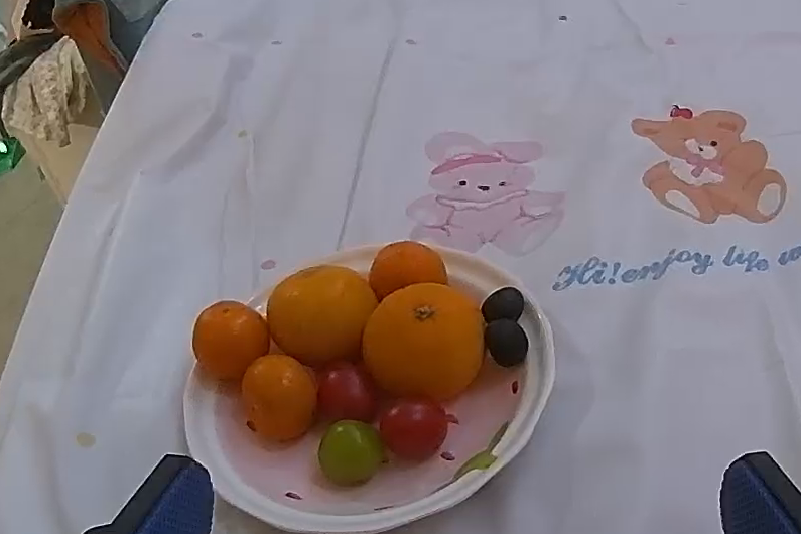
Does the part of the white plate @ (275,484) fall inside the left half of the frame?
yes

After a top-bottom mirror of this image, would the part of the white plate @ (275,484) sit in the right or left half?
left

